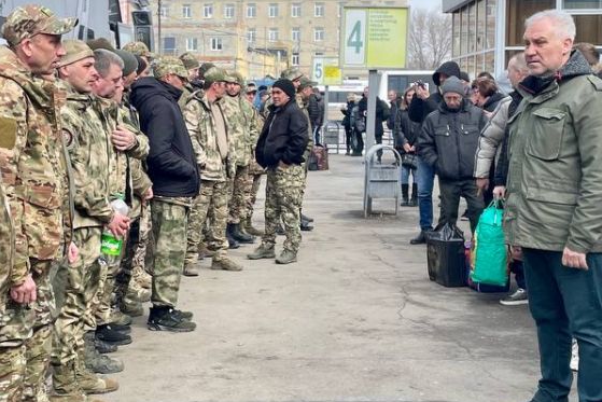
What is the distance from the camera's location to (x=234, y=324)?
7569 millimetres

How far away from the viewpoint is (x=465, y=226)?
1365 centimetres

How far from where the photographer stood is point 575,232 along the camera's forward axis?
4.64 meters

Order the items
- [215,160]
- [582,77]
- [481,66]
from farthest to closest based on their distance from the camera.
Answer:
[481,66]
[215,160]
[582,77]

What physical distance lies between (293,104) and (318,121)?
14154mm

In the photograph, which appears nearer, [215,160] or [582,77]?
[582,77]

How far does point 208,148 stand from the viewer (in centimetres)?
959

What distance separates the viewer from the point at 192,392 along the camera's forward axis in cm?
578

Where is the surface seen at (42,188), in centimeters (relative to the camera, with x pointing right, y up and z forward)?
(-118, 6, 434)

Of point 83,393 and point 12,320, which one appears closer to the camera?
point 12,320

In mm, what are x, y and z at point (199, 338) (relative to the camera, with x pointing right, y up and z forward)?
(-749, -1017, 7113)

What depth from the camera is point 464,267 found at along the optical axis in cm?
914

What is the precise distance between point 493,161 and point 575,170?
3.86 m

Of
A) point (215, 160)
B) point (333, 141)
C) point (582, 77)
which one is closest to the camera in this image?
point (582, 77)

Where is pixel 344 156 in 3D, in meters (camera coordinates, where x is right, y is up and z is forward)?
(1.40, 1.45, 30.98)

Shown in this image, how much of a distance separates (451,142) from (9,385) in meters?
6.79

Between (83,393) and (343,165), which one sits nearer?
(83,393)

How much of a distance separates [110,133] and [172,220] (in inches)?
50.6

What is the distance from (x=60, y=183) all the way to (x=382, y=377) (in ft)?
8.40

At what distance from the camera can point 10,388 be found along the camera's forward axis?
403 centimetres

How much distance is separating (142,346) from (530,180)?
3.29 meters

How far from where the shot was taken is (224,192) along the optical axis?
34.0 ft

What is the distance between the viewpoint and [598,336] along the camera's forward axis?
15.6 ft
